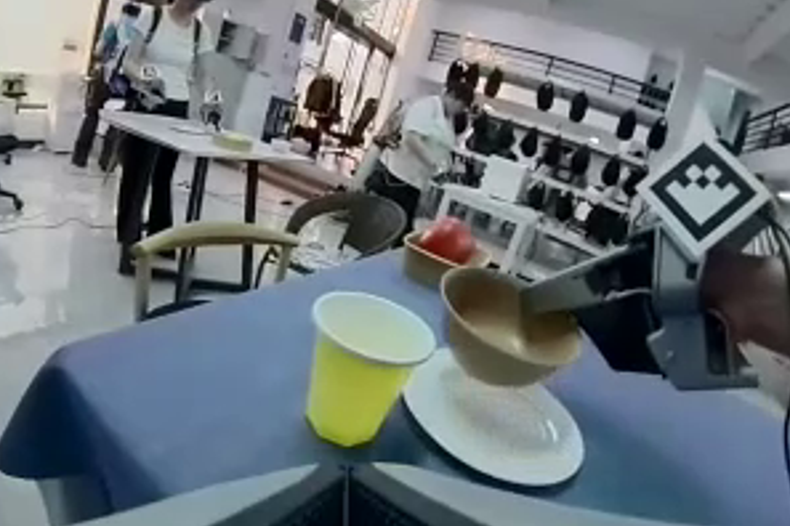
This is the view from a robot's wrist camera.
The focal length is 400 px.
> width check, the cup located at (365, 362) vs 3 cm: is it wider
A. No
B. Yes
B.
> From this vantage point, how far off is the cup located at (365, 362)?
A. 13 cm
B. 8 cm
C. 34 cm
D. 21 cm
D.
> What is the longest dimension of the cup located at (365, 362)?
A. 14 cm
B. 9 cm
B.
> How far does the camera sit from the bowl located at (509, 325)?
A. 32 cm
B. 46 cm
A.
